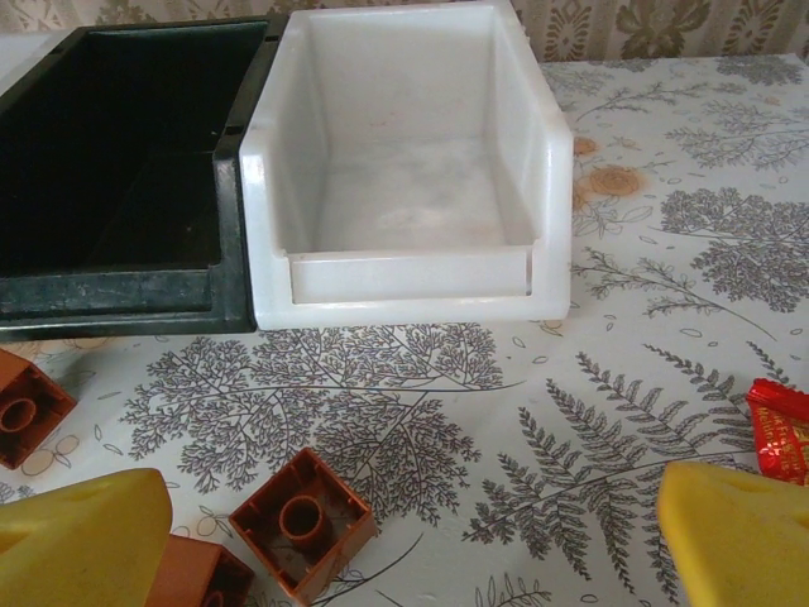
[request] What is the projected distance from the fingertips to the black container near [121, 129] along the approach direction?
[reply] Looks like 9.5 inches.
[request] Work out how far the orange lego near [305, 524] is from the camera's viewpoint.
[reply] The camera is 6.1 inches from the orange lego near [305, 524].
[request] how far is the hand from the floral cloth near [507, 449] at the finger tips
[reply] Approximately 3.9 inches.
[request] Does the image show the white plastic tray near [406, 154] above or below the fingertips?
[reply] The white plastic tray near [406, 154] appears above the fingertips in the image.
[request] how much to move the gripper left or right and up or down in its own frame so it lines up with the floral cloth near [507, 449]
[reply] To line the gripper up with the floral cloth near [507, 449] in its own frame, it should move 1.4 inches to the right and 2.2 inches down.
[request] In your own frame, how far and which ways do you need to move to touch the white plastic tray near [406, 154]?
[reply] It needs 0.0 inches to the left, 1.0 inches up and 9.8 inches forward.
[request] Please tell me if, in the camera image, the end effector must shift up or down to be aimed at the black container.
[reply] Up, toward the black container.
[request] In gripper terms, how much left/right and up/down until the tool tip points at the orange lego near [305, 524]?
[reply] Go 1.3 inches to the left and 2.2 inches down.
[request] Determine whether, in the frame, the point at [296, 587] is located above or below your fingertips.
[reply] In the frame, the point at [296, 587] is below the fingertips.
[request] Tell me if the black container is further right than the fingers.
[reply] no
